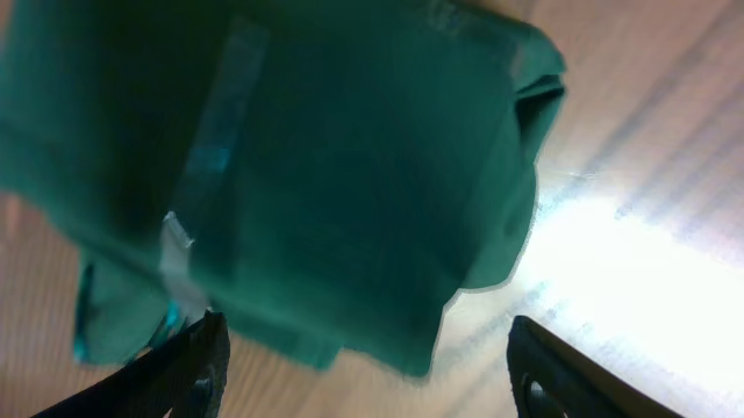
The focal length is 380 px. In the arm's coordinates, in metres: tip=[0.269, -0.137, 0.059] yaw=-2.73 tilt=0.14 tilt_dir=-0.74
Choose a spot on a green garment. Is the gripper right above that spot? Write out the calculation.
Green garment: at (373, 203)
Going straight down, the gripper lands at: (372, 295)
Gap right in the picture ≈ -0.001 m
Gap up in the picture ≈ 0.029 m
Picture right, in the arm's axes = (cos(yaw), sin(yaw)) = (cos(-2.73), sin(-2.73)) = (-0.916, -0.400)
Picture up, in the arm's axes = (-sin(yaw), cos(yaw)) = (0.400, -0.916)
Move = gap right × picture right + gap up × picture up = -0.001 × (-0.916, -0.400) + 0.029 × (0.400, -0.916) = (0.013, -0.026) m
Goal = tip + move = (0.269, -0.137) + (0.013, -0.026) = (0.282, -0.163) m
Length of the move = √(0.013² + (-0.026)²) = 0.029 m
Lined up (within 0.02 m)? 0.029 ≥ 0.02, so no
